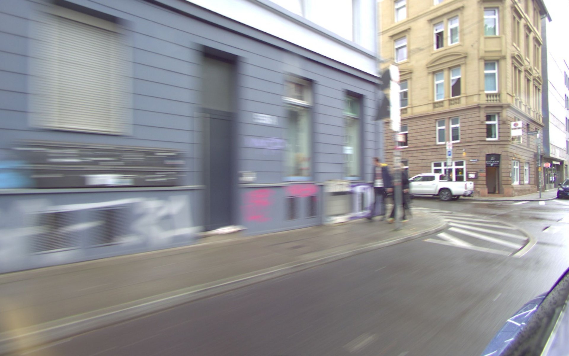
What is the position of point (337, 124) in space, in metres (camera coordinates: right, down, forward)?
(1.65, -1.42, 8.63)

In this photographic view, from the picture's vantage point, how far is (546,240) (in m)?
7.00

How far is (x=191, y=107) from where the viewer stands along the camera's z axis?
5.80 m

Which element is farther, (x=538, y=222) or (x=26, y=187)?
(x=538, y=222)

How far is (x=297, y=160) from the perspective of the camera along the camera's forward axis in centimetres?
855

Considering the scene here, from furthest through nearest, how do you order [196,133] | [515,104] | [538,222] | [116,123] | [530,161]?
[530,161] > [515,104] > [538,222] > [196,133] > [116,123]

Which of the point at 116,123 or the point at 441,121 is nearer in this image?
the point at 116,123

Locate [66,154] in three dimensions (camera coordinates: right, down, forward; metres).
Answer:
(-3.22, -0.30, 4.43)

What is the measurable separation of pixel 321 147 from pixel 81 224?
577 centimetres

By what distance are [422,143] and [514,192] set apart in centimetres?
714

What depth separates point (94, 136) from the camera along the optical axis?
474 cm

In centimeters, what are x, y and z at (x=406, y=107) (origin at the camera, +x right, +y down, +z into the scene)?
(1104, -568, 2586)

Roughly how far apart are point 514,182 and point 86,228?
26.5 meters

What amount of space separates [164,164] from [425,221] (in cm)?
755

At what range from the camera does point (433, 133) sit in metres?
24.1

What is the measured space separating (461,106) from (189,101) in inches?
907

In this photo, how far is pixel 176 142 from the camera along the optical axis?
18.4 feet

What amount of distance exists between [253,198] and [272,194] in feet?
1.89

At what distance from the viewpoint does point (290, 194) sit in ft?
24.4

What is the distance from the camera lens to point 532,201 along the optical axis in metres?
17.9

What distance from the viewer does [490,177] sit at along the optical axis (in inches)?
936

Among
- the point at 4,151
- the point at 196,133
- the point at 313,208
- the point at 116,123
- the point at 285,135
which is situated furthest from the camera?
the point at 313,208

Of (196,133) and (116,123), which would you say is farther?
(196,133)
